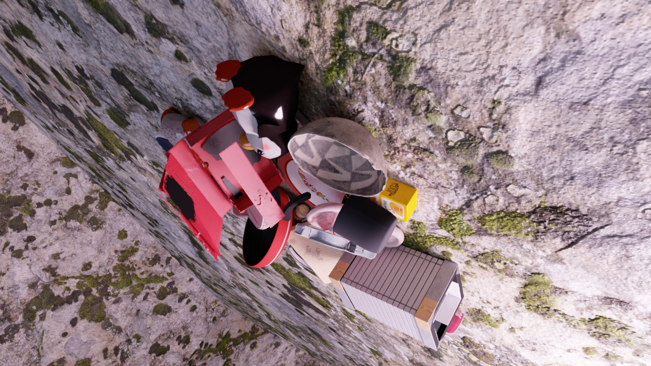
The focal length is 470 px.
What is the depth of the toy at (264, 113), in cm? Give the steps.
Endpoints: (268, 55), (268, 158)
True size ≈ 18.0 cm
Size in the image = 158 - 55 = 103 px
Depth = focal length · true size / size in the image = 470 · 18.0 / 103 = 82.1 cm
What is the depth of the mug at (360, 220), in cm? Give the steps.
Endpoints: (340, 209), (390, 237)
True size ≈ 10.8 cm
Size in the image = √((390 - 340)² + (237 - 209)²) = 57 px
Depth = focal length · true size / size in the image = 470 · 10.8 / 57 = 89.1 cm
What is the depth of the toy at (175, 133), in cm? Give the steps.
Endpoints: (165, 154), (203, 121)
True size ≈ 13.0 cm
Size in the image = √((203 - 165)² + (154 - 121)²) = 50 px
Depth = focal length · true size / size in the image = 470 · 13.0 / 50 = 122.2 cm
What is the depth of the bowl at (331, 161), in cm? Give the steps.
Endpoints: (294, 133), (385, 188)
True size ≈ 18.1 cm
Size in the image = √((385 - 294)² + (188 - 133)²) = 106 px
Depth = focal length · true size / size in the image = 470 · 18.1 / 106 = 80.3 cm
